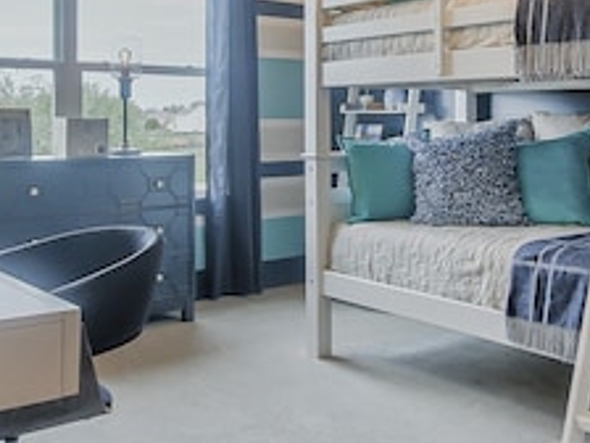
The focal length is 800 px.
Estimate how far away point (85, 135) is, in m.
4.105
